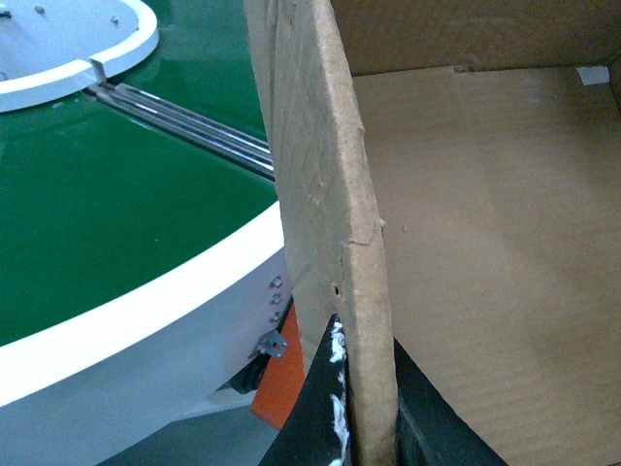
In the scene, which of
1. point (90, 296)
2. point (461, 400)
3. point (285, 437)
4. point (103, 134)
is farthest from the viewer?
point (103, 134)

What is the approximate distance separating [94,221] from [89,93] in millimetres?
356

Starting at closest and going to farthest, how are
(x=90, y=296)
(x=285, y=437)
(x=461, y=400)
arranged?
(x=285, y=437)
(x=461, y=400)
(x=90, y=296)

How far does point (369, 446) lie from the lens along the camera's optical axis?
6.8 cm

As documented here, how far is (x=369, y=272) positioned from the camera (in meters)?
0.068

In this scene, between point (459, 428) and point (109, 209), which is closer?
point (459, 428)

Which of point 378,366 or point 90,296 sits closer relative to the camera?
point 378,366

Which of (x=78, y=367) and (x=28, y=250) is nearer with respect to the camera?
(x=78, y=367)

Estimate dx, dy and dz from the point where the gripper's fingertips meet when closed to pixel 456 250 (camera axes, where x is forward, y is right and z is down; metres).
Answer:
(0.172, 0.086, -0.017)

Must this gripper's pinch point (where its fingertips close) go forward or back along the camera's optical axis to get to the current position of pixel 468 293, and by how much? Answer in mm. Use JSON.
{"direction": "forward", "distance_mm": 163}

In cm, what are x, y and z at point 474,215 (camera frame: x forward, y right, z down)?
(28.2, 11.2, -2.0)

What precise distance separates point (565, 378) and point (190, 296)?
0.288 m

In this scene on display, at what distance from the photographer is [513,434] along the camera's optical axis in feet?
0.789

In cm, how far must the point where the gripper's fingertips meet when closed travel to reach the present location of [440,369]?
16.9

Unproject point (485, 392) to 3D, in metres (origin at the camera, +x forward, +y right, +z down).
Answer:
(0.246, 0.104, 0.095)

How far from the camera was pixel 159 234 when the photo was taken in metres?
0.514

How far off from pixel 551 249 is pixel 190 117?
1.952 ft

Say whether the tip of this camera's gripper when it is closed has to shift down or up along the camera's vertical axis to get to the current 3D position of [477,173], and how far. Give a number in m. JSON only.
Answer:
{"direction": "up", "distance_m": 0.074}

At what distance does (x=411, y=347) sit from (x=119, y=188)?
49.5 cm

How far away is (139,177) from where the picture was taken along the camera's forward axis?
0.583 meters

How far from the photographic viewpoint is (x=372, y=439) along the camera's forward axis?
68 mm

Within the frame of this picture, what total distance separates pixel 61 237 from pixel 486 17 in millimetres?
532

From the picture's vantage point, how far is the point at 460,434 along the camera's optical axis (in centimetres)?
6.2

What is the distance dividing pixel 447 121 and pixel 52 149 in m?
0.626

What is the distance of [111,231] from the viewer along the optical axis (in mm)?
516

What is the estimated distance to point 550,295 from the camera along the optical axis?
0.891 ft

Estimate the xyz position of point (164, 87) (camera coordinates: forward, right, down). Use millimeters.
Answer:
(755, -300, -299)
